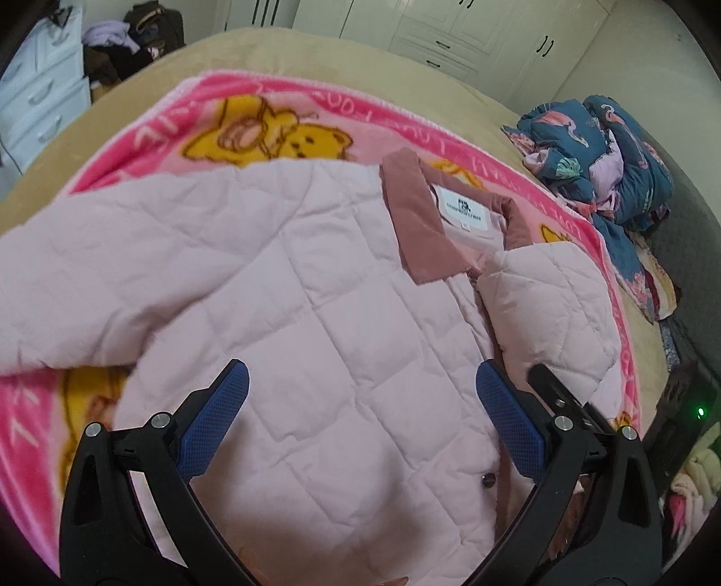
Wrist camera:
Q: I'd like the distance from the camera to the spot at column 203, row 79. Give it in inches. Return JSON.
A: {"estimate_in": 14}
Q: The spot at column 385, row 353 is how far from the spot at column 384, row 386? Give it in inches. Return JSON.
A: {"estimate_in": 1}
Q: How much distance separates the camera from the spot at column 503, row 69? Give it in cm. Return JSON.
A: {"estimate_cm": 163}
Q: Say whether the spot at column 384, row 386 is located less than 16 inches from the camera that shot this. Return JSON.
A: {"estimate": true}
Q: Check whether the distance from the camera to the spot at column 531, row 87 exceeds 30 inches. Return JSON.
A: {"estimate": true}
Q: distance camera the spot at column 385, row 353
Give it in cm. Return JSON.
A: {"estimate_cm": 21}
